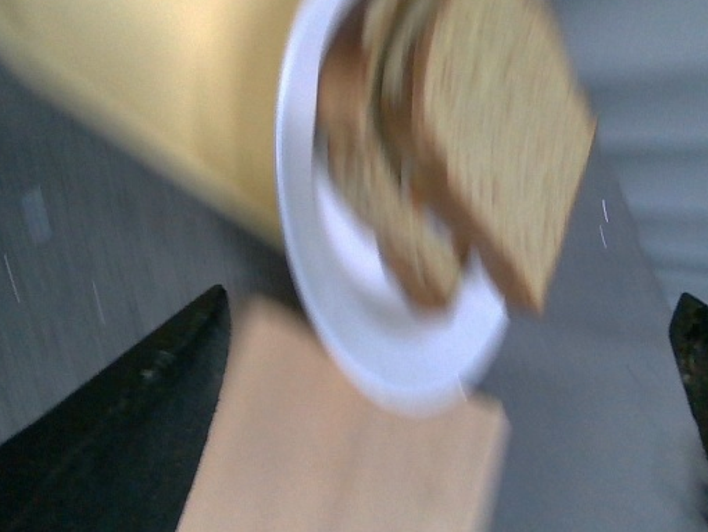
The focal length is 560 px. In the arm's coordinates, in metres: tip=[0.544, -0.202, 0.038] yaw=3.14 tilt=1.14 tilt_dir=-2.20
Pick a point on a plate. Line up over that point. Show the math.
Plate: pixel (413, 361)
Spot straight below the gripper: (103, 332)
Error right in the image ≈ 0.124 m
Error up in the image ≈ -0.005 m
Image right, in the arm's axes = (cos(yaw), sin(yaw)) = (cos(3.14), sin(3.14)) = (-1.000, 0.002)
Image up, in the arm's axes = (-sin(yaw), cos(yaw)) = (-0.002, -1.000)
Move = error right * image right + error up * image up = 0.124 * (-1.000, 0.002) + (-0.005) * (-0.002, -1.000) = (-0.124, 0.005) m
Goal = tip + move = (0.544, -0.202) + (-0.124, 0.005) = (0.420, -0.197) m
Length of the move = sqrt((-0.124)^2 + 0.005^2) = 0.124 m
Lined up to begin with (within 0.02 m)? 0.124 >= 0.02, so no
